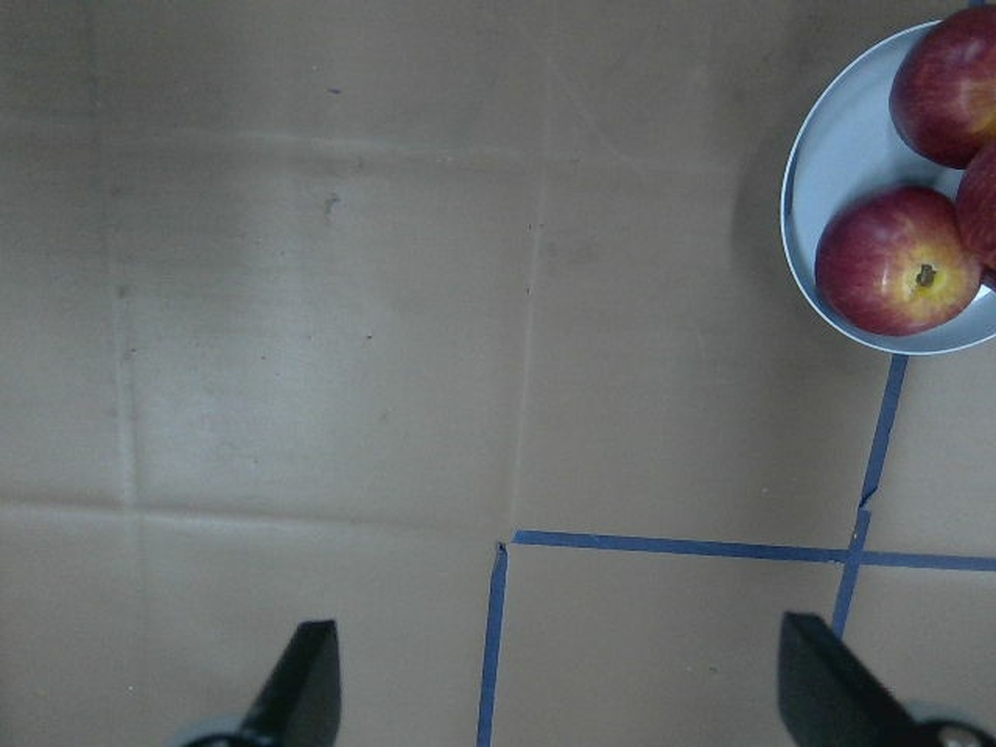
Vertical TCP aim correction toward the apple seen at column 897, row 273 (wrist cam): Up
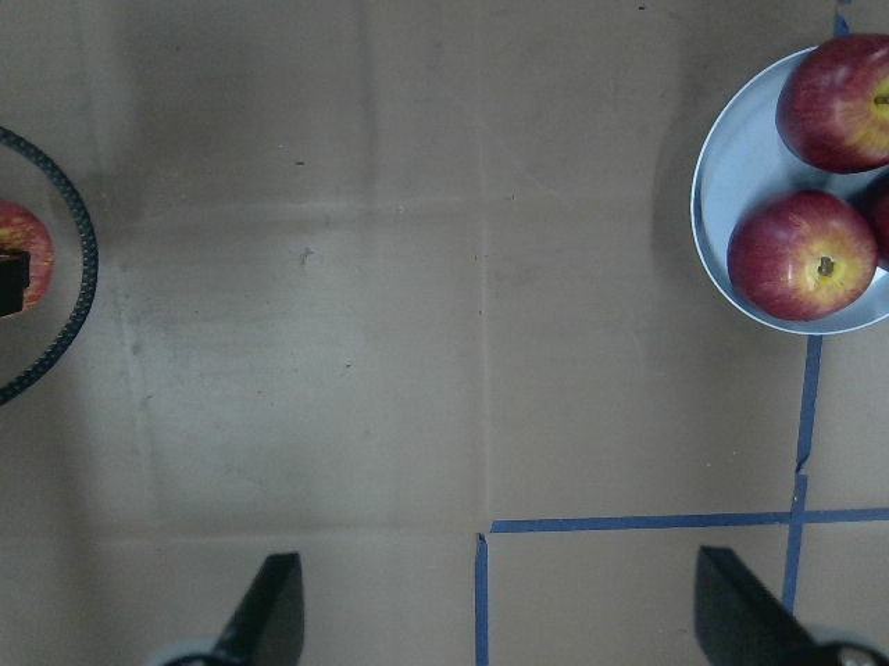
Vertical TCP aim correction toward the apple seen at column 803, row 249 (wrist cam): Up
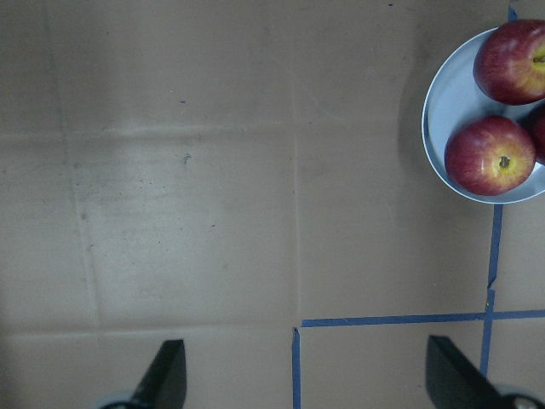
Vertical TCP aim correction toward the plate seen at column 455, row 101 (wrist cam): Up
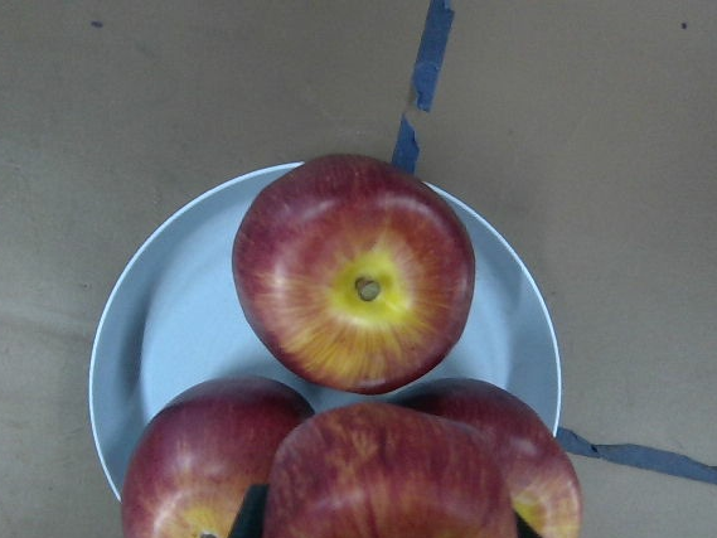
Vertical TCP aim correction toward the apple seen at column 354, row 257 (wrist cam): Up
